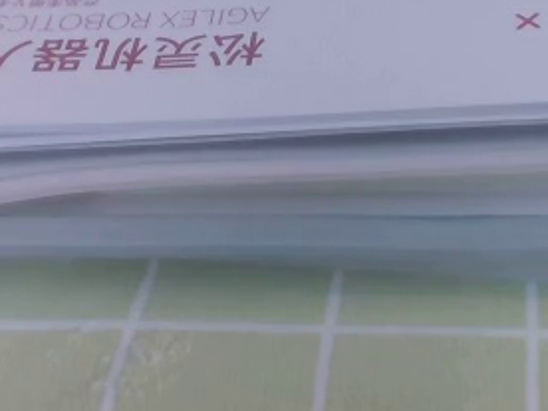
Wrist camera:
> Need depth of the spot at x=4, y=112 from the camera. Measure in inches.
I'd say 10.5 in.
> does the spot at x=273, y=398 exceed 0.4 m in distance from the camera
no
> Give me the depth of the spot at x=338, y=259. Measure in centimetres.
28.7 cm.
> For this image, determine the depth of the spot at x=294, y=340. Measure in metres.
The camera is 0.283 m from the spot at x=294, y=340.
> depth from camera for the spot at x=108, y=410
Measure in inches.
Around 10.9 in.
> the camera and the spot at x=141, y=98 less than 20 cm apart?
no
